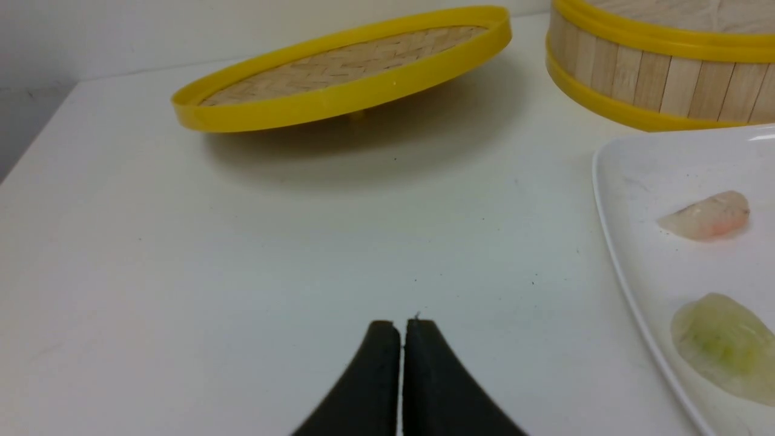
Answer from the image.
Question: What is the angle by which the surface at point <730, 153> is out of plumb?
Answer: ~50°.

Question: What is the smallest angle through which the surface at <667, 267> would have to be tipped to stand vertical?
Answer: ~90°.

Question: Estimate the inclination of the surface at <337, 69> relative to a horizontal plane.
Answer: ~3°.

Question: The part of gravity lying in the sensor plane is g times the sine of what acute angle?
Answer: ~50°.

